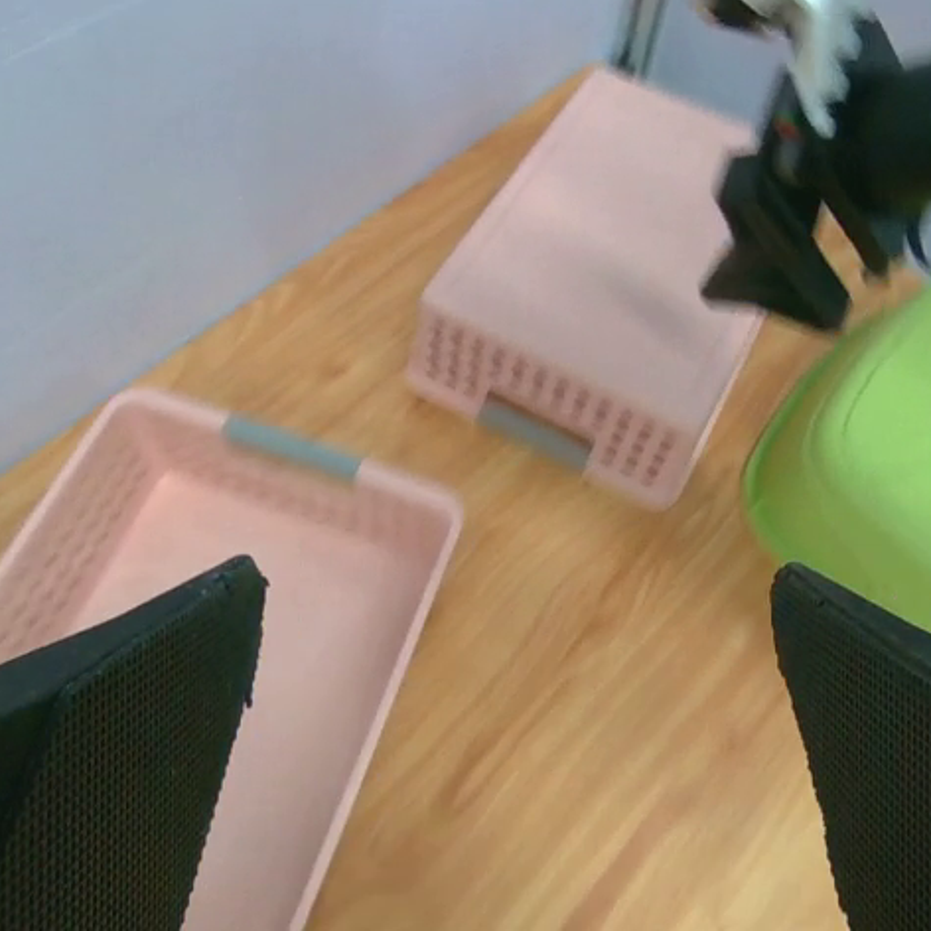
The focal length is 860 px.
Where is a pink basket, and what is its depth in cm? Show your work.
Position in the image: (580, 354)
Opposite edges: (483, 215), (751, 342)
Size in the image = √((751 - 483)² + (342 - 215)²) = 297 px
Actual size ≈ 19.1 cm
Distance = focal length · actual size / size in the image = 860 · 19.1 / 297 = 55.3 cm
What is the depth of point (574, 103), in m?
0.617
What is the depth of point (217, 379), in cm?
57.5
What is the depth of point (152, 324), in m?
0.553
